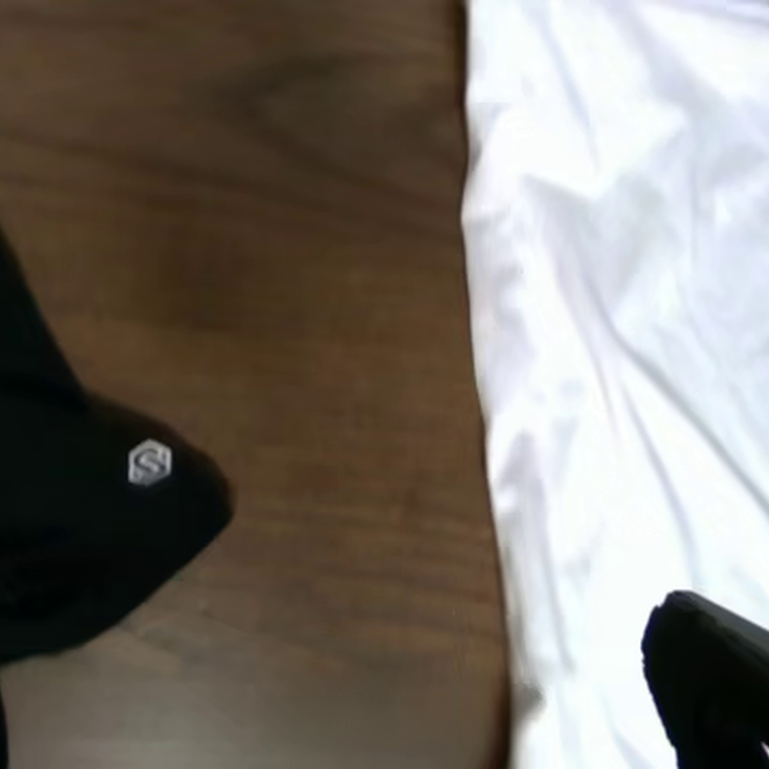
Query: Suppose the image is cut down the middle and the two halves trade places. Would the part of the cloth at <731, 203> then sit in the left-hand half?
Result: yes
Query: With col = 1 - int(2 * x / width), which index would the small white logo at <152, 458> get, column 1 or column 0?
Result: column 1
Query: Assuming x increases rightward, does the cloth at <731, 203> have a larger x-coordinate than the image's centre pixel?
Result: yes
